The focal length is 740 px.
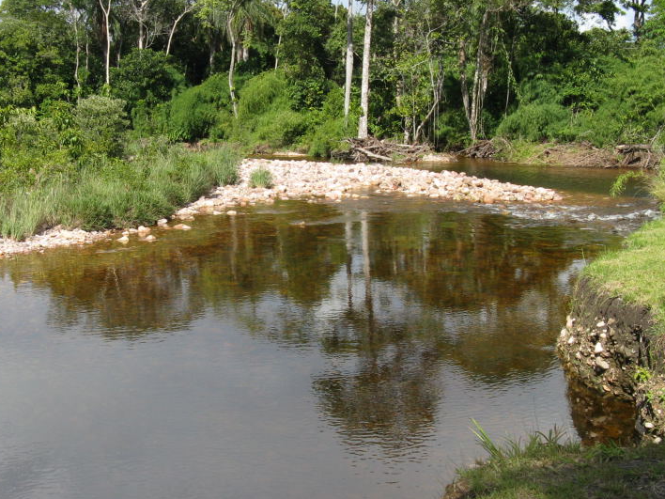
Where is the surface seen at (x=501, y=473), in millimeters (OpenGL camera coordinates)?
(945, -1257, -4279)

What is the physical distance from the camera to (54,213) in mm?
13742

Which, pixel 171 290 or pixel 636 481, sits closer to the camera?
pixel 636 481

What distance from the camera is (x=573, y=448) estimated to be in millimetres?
4658

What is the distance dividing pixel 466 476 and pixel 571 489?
0.67m

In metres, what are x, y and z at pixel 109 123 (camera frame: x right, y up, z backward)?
(-5.53, 3.12, -17.94)

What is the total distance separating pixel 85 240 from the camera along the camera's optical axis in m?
13.1

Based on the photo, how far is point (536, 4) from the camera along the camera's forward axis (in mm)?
31685

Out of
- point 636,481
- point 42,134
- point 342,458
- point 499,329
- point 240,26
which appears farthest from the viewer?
point 240,26

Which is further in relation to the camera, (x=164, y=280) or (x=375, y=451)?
(x=164, y=280)

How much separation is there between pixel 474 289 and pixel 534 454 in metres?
5.54

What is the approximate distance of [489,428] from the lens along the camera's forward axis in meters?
5.85

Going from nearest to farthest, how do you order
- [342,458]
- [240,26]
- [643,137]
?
[342,458] → [643,137] → [240,26]

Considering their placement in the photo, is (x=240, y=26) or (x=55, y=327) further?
(x=240, y=26)

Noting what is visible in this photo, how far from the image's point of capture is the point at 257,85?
127 ft

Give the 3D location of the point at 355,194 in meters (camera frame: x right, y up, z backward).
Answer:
(0.59, 1.41, -19.11)

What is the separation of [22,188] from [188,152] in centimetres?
782

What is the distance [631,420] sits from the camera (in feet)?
19.3

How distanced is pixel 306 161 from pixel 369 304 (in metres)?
19.8

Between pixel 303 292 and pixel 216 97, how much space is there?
3312 cm

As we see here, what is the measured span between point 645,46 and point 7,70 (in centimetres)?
2968

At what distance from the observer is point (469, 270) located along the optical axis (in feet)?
36.3

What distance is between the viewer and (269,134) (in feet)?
115
